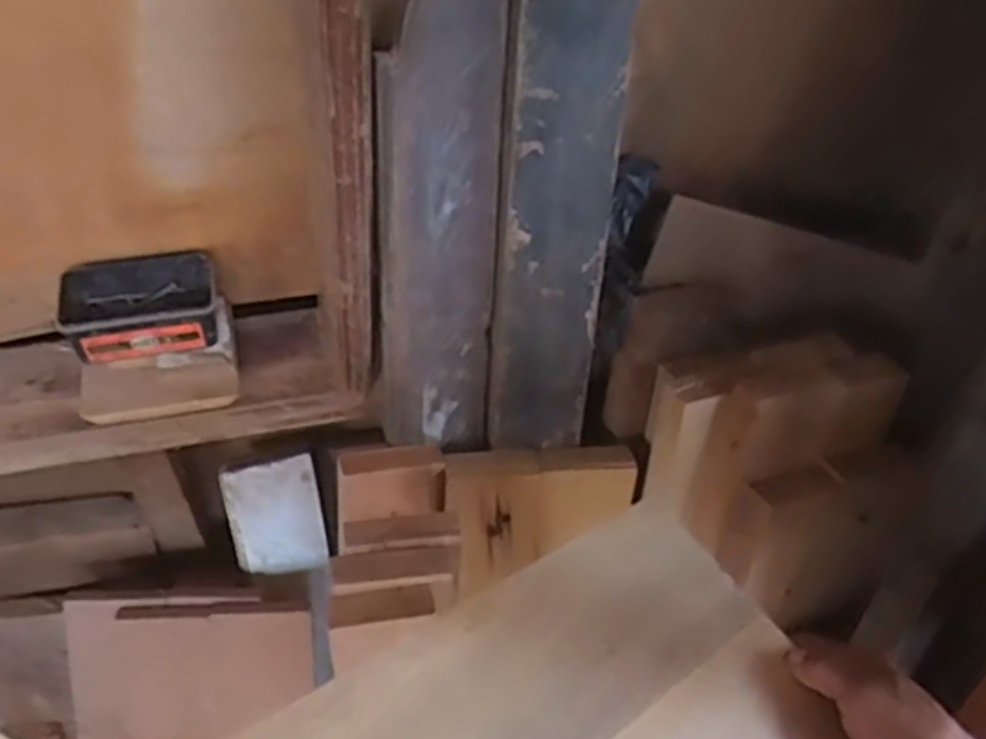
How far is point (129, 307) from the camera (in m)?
0.79
